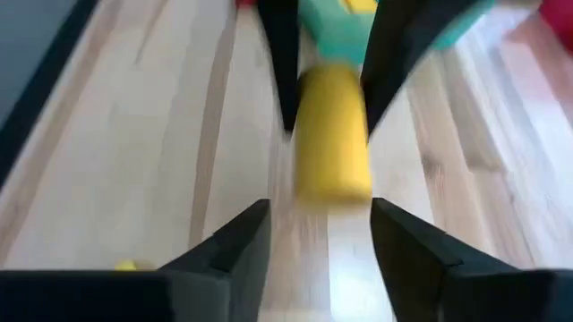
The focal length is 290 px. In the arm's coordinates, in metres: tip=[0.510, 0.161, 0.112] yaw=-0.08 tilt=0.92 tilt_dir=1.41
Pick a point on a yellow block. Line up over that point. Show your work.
Yellow block: pixel (333, 179)
Where the gripper would land: (318, 212)
Offset right in the image ≈ 0.004 m
Offset up in the image ≈ 0.006 m
Image right, in the arm's axes = (cos(yaw), sin(yaw)) = (cos(-0.08), sin(-0.08)) = (0.997, -0.080)
Image up, in the arm's axes = (-sin(yaw), cos(yaw)) = (0.080, 0.997)
Move = offset right * image right + offset up * image up = 0.004 * (0.997, -0.080) + 0.006 * (0.080, 0.997) = (0.004, 0.006) m
Goal = tip + move = (0.510, 0.161) + (0.004, 0.006) = (0.514, 0.167) m
Length of the move = sqrt(0.004^2 + 0.006^2) = 0.007 m
Lined up to begin with (within 0.02 m)? 0.007 < 0.02, so yes
